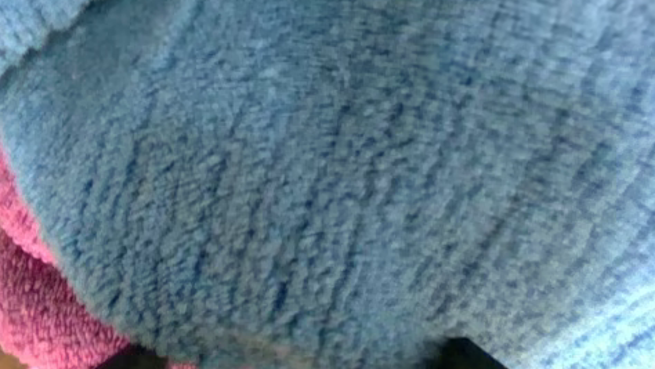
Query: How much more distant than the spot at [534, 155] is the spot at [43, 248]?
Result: ~29 millimetres
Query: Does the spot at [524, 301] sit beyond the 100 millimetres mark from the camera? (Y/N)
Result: N
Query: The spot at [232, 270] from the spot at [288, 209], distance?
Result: ~15 millimetres
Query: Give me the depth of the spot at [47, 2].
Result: ~73 millimetres
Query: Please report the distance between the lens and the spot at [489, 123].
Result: ~78 millimetres
